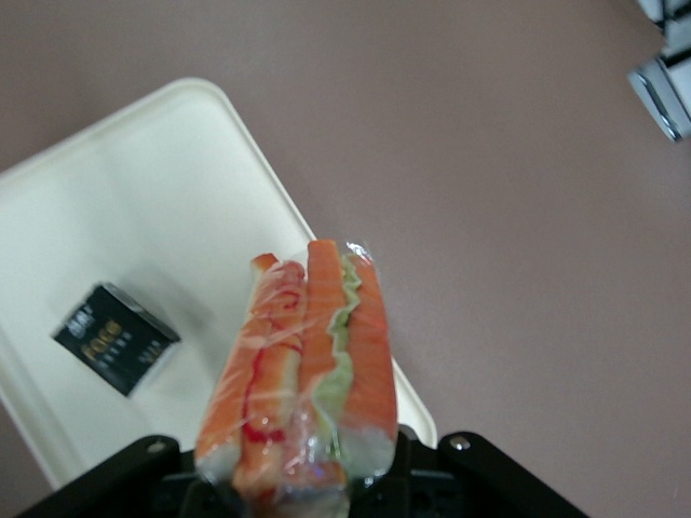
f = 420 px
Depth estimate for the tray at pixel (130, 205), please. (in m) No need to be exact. 0.34
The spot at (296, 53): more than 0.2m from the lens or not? yes
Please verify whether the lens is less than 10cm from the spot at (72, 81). no
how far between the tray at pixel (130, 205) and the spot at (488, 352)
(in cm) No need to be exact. 32
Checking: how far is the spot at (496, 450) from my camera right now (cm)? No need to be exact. 10
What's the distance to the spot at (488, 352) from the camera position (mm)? 356
